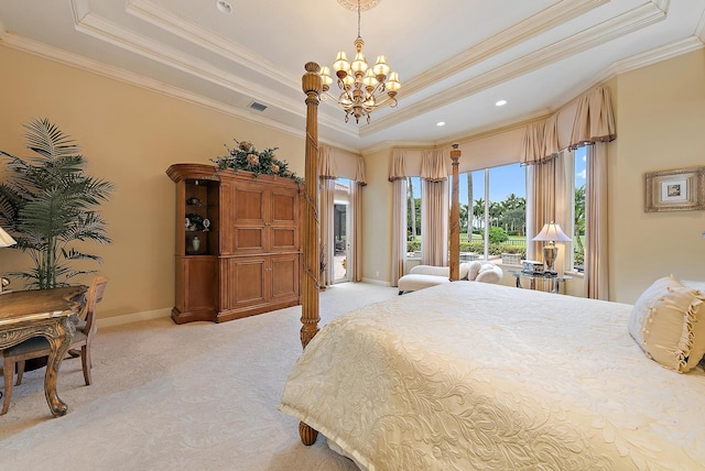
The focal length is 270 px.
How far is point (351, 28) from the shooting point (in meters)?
3.03

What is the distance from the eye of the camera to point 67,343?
5.96 feet

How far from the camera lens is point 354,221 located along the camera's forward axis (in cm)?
646

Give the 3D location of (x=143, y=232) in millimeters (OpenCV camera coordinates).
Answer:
(-2819, -37, 3592)

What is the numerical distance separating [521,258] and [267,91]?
17.2 ft

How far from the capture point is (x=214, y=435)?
1623mm

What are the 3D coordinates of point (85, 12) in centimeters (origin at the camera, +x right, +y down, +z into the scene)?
(-268, -223, 266)

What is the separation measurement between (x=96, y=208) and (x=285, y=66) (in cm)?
305

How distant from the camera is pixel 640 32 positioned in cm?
269

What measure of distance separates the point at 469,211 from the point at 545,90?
2.51 metres

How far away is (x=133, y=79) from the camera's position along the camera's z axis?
137 inches

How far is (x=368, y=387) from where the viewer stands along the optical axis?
122 centimetres

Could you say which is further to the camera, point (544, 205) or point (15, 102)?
point (544, 205)

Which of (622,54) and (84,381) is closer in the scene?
(84,381)

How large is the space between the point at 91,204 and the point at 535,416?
4.46m

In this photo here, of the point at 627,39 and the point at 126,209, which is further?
the point at 126,209

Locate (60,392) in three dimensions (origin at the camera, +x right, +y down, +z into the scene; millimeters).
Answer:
(-2227, 1195, 2025)

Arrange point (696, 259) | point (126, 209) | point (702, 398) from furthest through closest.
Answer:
1. point (126, 209)
2. point (696, 259)
3. point (702, 398)

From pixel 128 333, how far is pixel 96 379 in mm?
1051

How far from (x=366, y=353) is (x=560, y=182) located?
14.7 ft

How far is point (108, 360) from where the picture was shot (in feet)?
8.16

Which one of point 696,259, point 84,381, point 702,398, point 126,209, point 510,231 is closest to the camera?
point 702,398

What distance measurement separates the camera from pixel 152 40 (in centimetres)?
310
